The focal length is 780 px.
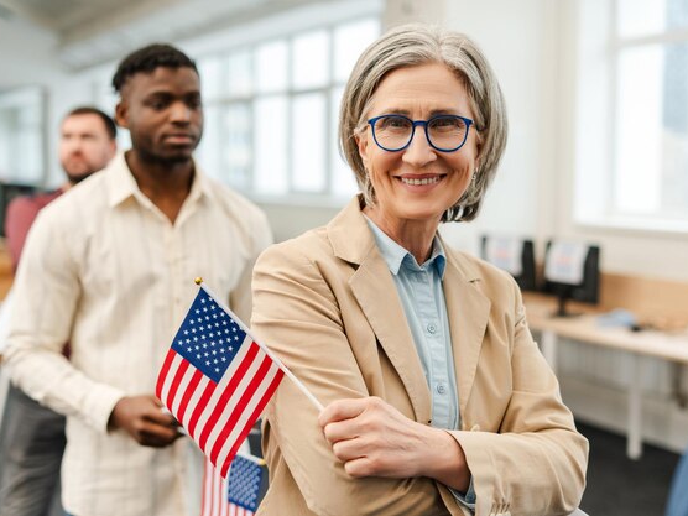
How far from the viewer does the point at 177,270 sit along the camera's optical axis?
69.4 inches

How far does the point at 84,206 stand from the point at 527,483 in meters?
1.17

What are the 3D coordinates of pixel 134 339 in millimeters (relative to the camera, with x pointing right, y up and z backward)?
(-460, -179, -1708)

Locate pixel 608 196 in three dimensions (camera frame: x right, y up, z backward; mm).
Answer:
(1879, 440, -5563)

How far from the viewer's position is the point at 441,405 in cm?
110

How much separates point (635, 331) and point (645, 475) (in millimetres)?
787

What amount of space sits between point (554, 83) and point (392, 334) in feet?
15.9

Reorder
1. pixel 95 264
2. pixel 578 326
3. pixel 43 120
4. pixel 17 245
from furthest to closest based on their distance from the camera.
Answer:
pixel 43 120 > pixel 578 326 > pixel 17 245 > pixel 95 264

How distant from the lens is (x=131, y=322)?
1723mm

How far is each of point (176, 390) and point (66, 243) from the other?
0.63 m

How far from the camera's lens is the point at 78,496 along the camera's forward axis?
5.60ft

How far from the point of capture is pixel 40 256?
1.70m

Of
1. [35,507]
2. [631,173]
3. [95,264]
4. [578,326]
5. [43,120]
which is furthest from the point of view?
[43,120]

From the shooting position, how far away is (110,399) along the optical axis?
5.37 ft

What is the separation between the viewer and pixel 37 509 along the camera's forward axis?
2.15m

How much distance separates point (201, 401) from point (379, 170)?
461mm

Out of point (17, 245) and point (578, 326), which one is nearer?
point (17, 245)

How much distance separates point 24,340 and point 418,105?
1.12 m

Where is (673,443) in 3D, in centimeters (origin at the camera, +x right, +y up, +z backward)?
(203, -114, -482)

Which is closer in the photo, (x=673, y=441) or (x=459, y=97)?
(x=459, y=97)

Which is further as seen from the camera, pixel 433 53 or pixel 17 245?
pixel 17 245

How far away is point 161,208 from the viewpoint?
1.83 m

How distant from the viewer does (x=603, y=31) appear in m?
5.42
